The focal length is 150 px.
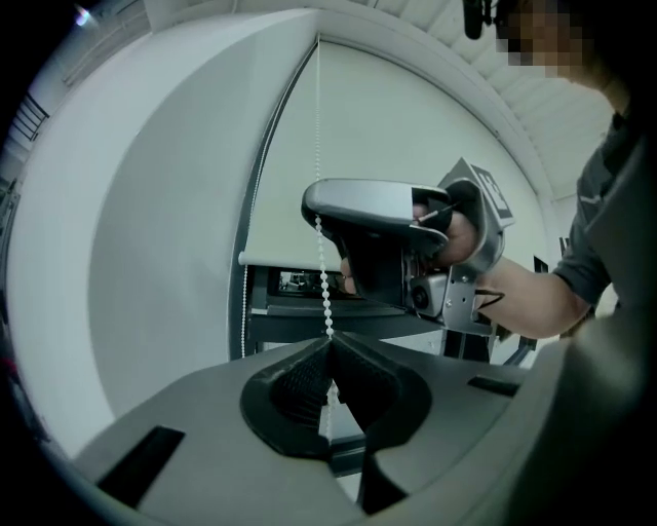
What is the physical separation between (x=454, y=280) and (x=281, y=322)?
0.315 metres

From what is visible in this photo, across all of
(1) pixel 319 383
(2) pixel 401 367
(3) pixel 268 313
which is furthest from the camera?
(3) pixel 268 313

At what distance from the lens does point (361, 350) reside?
75mm

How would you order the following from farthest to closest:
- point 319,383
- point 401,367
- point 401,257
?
point 401,257 > point 319,383 > point 401,367

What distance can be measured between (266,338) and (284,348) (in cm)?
27.5

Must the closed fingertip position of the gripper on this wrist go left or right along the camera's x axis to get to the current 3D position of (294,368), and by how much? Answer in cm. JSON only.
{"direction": "left", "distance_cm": 2.4}

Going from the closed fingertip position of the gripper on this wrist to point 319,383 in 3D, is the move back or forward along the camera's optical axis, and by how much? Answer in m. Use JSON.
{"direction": "back", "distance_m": 0.030}

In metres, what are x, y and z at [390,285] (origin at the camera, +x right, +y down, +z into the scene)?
(0.057, 0.021, 0.137)

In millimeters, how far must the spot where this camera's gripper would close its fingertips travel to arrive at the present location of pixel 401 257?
85

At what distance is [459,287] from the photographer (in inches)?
4.05

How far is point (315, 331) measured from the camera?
32.9 cm

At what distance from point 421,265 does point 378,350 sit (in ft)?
0.308

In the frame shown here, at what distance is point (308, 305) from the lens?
1.089 ft

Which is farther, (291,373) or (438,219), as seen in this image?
(438,219)

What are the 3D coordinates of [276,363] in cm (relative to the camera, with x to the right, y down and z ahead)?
(-2.5, 4.8, 6.3)

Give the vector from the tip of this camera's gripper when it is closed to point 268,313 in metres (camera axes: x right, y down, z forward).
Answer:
(-0.135, 0.056, 0.195)

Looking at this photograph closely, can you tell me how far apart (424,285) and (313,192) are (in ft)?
0.345

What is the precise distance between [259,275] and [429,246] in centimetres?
30.2

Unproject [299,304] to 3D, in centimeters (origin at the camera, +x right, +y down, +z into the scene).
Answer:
(-6.5, 9.4, 33.1)

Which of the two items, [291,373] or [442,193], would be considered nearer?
[291,373]

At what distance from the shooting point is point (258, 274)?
0.306 metres

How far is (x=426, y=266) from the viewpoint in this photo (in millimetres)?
126

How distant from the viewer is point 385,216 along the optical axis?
0.096 metres

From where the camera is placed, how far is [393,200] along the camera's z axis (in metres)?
0.097

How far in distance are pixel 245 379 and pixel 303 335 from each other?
11.69 inches

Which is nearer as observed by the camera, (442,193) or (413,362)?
(413,362)

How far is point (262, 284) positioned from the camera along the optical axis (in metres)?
0.307
